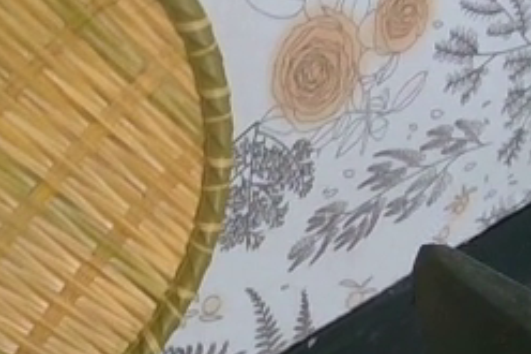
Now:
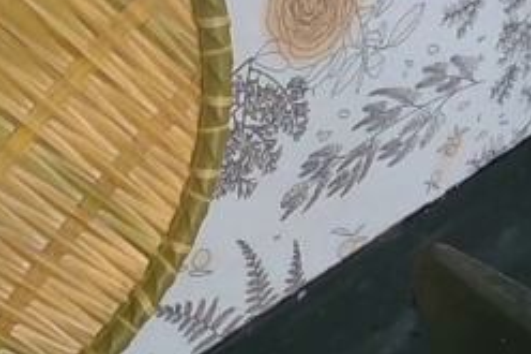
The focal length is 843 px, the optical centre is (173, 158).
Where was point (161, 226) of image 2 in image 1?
[168, 273]
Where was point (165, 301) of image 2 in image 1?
[175, 342]
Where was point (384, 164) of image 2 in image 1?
[390, 220]
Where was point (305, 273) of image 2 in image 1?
[313, 321]
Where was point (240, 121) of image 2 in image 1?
[248, 179]
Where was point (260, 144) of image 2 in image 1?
[266, 201]
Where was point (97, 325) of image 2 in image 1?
out of view
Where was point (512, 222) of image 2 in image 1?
[527, 278]
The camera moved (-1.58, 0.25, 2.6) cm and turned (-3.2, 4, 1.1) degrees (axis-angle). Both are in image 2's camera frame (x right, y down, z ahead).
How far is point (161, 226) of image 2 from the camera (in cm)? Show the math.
Match in image 1: (168, 273)
Lens distortion: small
Without the rotation = (168, 273) rotated by (3.2, -4, -1.1) degrees = (111, 226)
Parallax in x = 111 − 161 = -50 px
Pixels from centre = 111 − 173 = -62 px
Depth = (focal length × move right − pixels from centre × move ahead) ÷ parallax = (843 × (-1.58) − (-62) × 2.6) ÷ (-50) = (-1331.94 − (-161.2)) ÷ (-50) = -1170.74 ÷ (-50) = 23.4 cm
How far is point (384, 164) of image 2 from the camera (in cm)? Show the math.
Match in image 1: (390, 220)
Lens distortion: small
Without the rotation = (390, 220) rotated by (3.2, -4, -1.1) degrees = (328, 169)
Parallax in x = 328 − 384 = -56 px
Pixels from centre = 328 − 173 = 155 px
Depth = (focal length × move right − pixels from centre × move ahead) ÷ parallax = (843 × (-1.58) − 155 × 2.6) ÷ (-56) = (-1331.94 − 403) ÷ (-56) = -1734.94 ÷ (-56) = 31.0 cm
